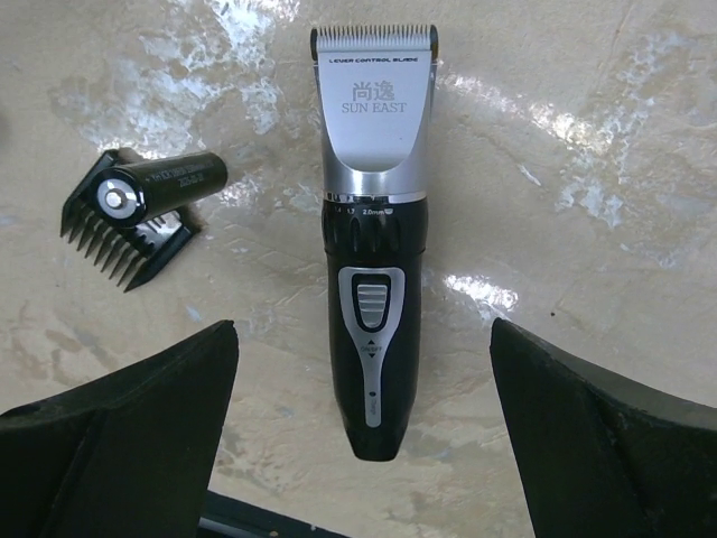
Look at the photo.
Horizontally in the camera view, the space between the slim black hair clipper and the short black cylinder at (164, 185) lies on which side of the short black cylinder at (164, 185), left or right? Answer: right
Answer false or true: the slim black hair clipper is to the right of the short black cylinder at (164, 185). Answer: true
